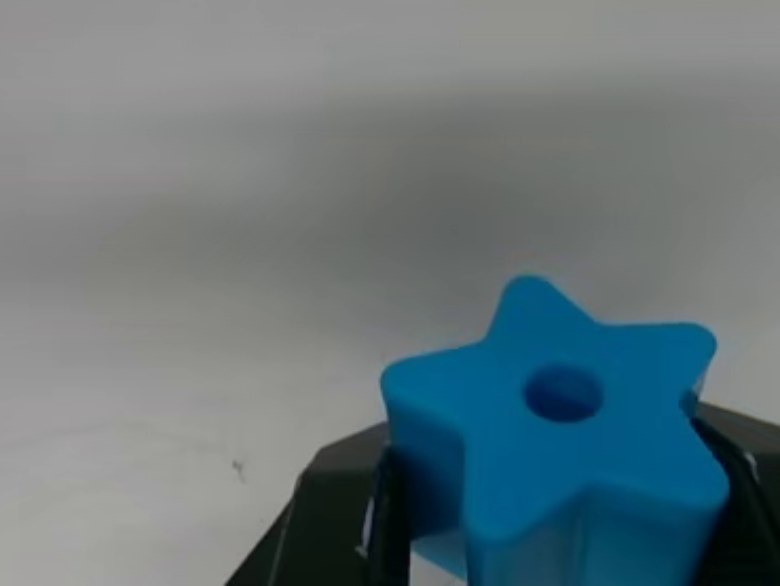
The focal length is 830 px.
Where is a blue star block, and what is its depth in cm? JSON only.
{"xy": [563, 470], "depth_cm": 7.5}
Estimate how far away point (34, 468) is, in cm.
11.1
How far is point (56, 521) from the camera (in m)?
0.11
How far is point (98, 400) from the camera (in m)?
0.11
